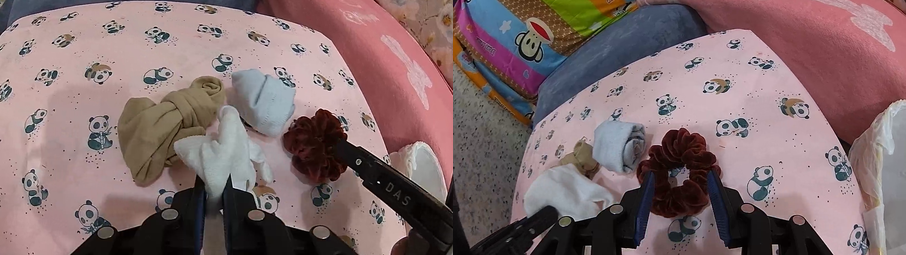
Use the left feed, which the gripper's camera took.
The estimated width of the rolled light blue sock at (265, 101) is 61 millimetres.
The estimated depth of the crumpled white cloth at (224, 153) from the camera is 101 millimetres.
